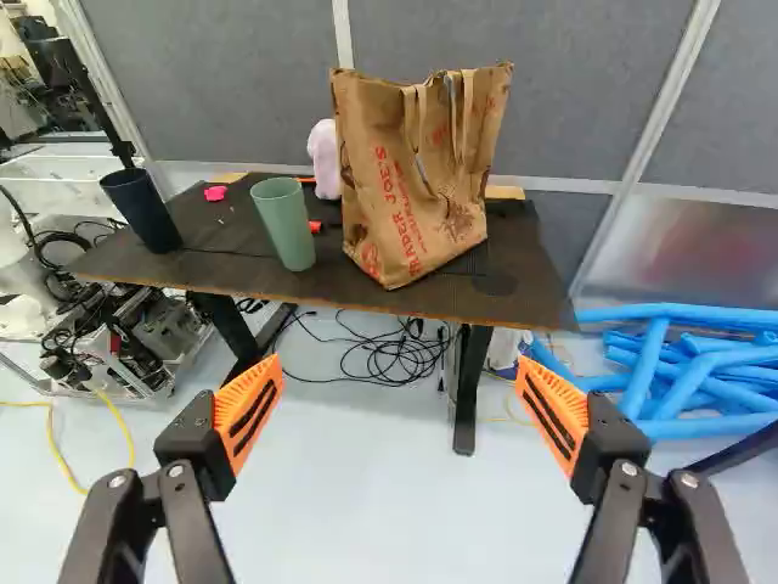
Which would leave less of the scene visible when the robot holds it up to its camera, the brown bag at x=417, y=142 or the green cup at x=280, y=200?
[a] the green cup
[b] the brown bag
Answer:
b
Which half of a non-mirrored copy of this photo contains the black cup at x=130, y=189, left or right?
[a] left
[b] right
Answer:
a
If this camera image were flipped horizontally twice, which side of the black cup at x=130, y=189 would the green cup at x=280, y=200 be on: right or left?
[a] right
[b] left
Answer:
a
